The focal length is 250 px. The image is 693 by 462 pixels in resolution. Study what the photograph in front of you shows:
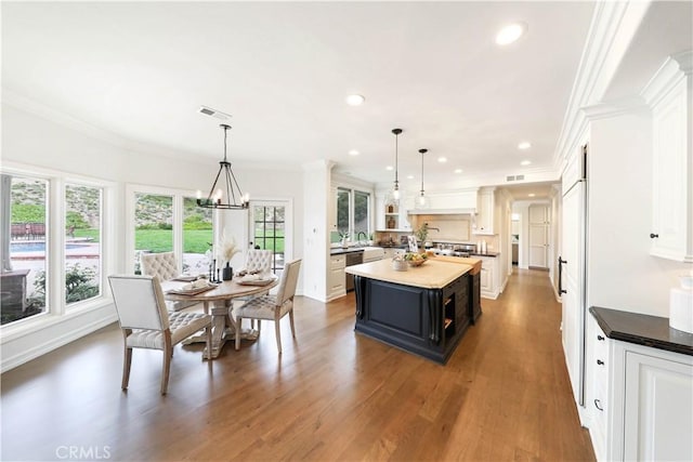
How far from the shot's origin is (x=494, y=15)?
4.54 ft

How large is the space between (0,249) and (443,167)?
19.8ft

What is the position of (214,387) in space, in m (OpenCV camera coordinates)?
(-1.17, 1.40, 2.24)

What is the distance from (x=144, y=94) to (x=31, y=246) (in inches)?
87.7

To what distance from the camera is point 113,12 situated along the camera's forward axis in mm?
1417

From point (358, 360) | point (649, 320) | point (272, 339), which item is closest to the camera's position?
point (649, 320)

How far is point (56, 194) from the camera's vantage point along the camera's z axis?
2.94 metres

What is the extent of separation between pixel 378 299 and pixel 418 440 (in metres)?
1.62

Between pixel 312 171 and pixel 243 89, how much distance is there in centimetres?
277

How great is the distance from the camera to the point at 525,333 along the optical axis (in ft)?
11.2

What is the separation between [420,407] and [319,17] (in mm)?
2803

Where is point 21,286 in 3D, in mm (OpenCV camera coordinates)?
(-3536, 600, 2729)

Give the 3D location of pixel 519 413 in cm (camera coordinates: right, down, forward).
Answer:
(134, 142, 195)

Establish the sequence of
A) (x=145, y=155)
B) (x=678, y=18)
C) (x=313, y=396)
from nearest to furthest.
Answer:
1. (x=678, y=18)
2. (x=313, y=396)
3. (x=145, y=155)

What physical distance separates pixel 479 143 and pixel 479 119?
87 centimetres

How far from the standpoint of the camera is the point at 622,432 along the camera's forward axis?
1.30 m

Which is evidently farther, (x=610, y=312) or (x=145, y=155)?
(x=145, y=155)

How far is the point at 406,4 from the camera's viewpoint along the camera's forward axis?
4.36 ft

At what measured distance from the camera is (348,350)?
2.95 m

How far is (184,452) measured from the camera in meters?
1.61

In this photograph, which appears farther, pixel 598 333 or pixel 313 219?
pixel 313 219

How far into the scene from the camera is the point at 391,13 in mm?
1386
